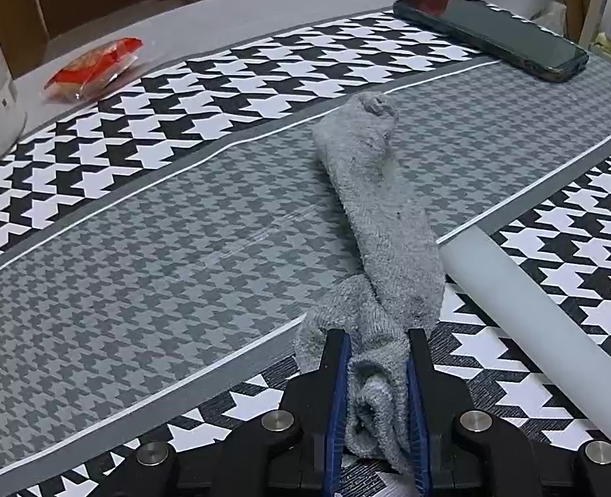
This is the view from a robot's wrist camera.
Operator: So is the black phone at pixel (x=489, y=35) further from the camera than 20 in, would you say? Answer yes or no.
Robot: No
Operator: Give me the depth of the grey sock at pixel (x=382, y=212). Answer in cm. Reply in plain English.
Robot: From where the picture was taken, the grey sock at pixel (x=382, y=212) is about 15.0 cm away.
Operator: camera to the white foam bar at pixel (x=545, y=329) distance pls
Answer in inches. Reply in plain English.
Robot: The white foam bar at pixel (x=545, y=329) sits 4.6 in from the camera.
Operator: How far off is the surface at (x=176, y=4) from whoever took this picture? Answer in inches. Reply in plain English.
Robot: The surface at (x=176, y=4) sits 107.7 in from the camera.
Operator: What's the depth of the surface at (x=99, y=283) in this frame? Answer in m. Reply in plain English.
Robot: Relative to the camera, the surface at (x=99, y=283) sits at a depth of 0.160 m.
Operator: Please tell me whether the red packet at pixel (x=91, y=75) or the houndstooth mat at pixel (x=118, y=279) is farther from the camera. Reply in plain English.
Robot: For the red packet at pixel (x=91, y=75) versus the houndstooth mat at pixel (x=118, y=279), the deeper object is the red packet.
